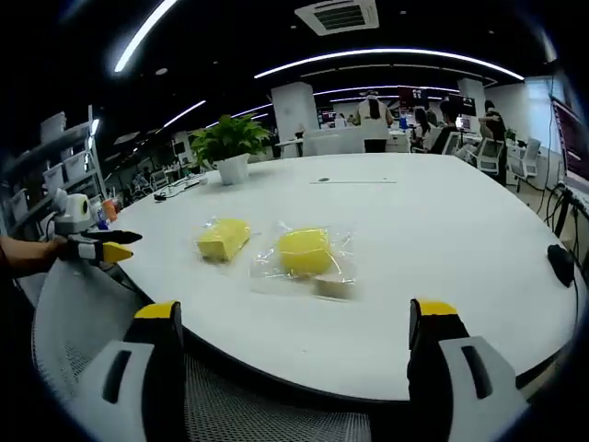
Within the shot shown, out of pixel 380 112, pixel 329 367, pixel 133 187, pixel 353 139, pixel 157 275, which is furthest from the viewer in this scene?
pixel 133 187

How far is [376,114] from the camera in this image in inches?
87.06

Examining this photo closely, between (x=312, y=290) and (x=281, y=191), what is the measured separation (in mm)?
427

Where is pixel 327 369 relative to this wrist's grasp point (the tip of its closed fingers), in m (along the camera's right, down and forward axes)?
(0.017, 0.084, 0.008)

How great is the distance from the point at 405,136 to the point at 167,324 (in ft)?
11.163

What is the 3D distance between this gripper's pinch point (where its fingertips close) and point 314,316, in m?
0.089

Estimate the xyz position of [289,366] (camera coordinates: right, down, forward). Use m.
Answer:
(-0.006, 0.141, 0.145)

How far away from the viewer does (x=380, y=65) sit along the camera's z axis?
136.73 inches

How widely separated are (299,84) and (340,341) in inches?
231.23

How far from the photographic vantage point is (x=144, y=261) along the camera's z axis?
0.359 m

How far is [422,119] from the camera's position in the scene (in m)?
2.027

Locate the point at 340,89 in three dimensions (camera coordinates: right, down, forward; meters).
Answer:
(1.363, -3.974, 4.937)

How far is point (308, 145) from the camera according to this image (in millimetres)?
1338

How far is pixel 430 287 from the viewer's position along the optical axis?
0.188m

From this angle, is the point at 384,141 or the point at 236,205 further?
the point at 384,141

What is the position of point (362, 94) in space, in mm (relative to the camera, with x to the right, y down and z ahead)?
(2007, -3756, 4764)

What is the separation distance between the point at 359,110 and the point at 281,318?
2782 mm

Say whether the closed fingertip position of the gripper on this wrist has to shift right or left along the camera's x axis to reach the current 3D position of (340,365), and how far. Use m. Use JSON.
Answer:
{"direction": "right", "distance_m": 0.030}

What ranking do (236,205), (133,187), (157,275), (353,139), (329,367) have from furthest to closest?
(133,187) → (353,139) → (236,205) → (157,275) → (329,367)

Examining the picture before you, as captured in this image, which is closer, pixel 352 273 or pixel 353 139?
pixel 352 273

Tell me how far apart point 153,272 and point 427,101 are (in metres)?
3.736

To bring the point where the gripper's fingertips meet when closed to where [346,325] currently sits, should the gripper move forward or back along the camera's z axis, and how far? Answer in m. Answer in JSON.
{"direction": "forward", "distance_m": 0.050}

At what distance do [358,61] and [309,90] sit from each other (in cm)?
180.4

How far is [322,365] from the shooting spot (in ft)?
0.462

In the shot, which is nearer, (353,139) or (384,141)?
(353,139)

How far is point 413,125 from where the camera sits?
235.6cm

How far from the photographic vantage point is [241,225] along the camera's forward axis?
35.4cm
